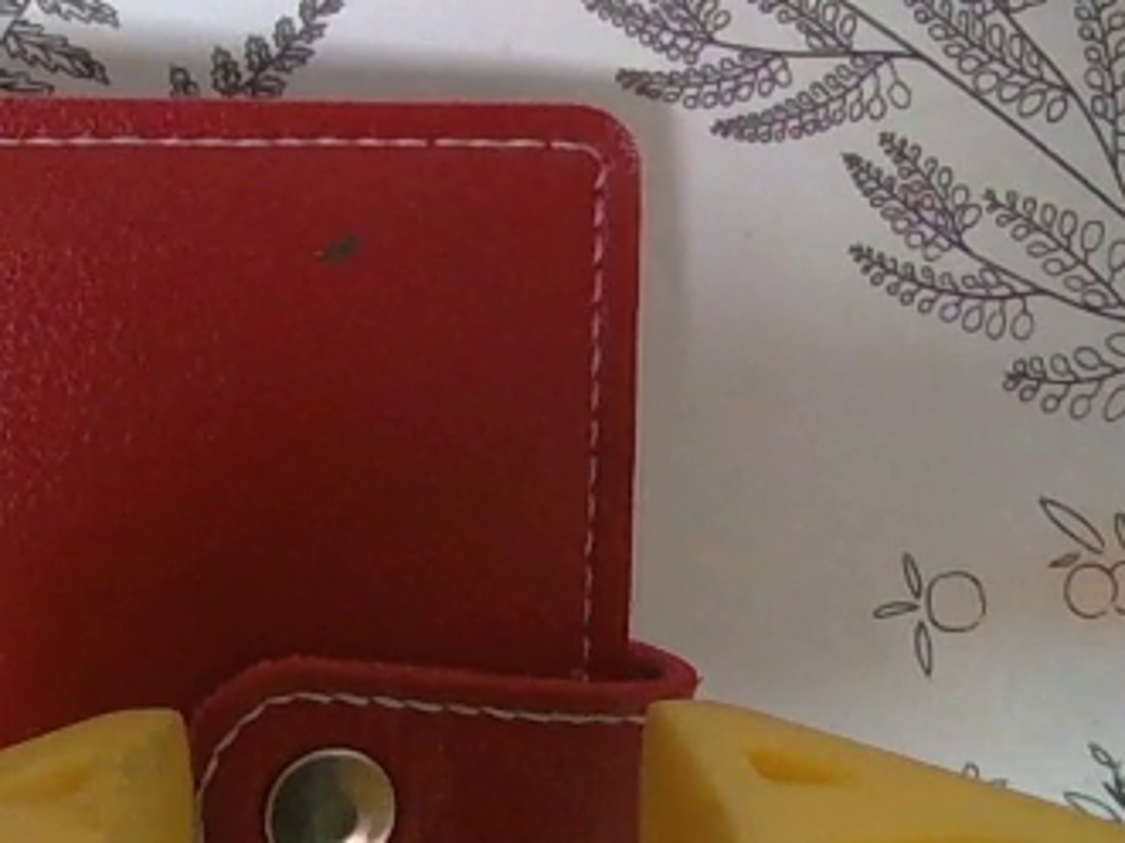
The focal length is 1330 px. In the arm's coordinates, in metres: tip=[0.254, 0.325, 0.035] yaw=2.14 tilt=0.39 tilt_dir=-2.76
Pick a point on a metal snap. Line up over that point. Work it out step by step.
Metal snap: at (327, 814)
Spot straight below the gripper: (421, 766)
Error right in the image ≈ -0.006 m
Error up in the image ≈ -0.002 m
Image right, in the arm's axes = (cos(yaw), sin(yaw)) = (cos(2.14), sin(2.14)) = (-0.539, 0.842)
Image up, in the arm's axes = (-sin(yaw), cos(yaw)) = (-0.842, -0.539)
Move = error right · image right + error up · image up = -0.006 · (-0.539, 0.842) + (-0.002) · (-0.842, -0.539) = (0.005, -0.004) m
New position = tip + move = (0.254, 0.325) + (0.005, -0.004) = (0.259, 0.321) m
Distance to move = √(0.005² + (-0.004)²) = 0.006 m
Lined up already (within 0.02 m)? 0.006 < 0.02, so yes
